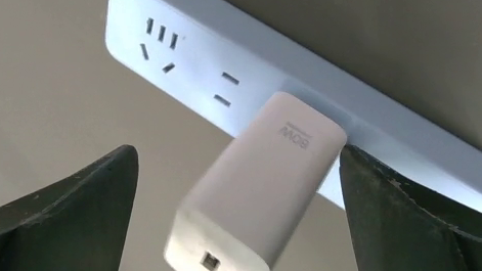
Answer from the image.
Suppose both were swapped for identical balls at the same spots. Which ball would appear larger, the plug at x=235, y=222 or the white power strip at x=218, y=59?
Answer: the plug
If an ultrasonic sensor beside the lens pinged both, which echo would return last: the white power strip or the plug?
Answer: the white power strip
